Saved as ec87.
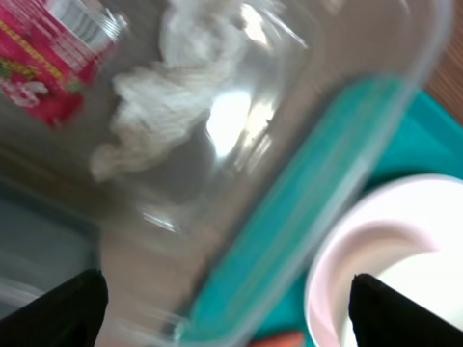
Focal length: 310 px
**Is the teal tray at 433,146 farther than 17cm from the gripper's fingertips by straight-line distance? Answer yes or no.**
yes

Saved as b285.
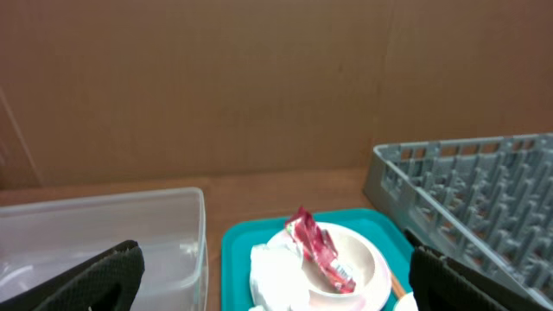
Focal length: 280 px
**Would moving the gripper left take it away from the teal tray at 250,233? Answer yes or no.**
no

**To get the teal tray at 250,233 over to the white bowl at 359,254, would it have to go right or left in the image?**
right

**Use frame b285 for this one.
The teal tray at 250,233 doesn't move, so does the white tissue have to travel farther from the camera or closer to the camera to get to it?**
farther

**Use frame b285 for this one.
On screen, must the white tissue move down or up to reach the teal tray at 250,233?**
up

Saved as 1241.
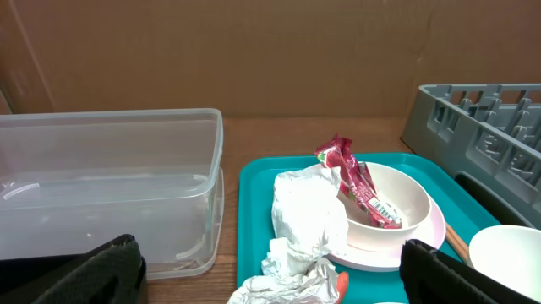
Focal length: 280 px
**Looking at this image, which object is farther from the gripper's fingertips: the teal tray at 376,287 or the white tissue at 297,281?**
the teal tray

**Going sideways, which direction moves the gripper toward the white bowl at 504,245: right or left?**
right

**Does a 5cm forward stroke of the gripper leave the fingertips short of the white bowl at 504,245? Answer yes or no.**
yes

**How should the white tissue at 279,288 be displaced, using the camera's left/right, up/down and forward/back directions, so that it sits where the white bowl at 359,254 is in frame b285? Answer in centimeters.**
11.9cm right / 1.6cm up / 7.5cm forward

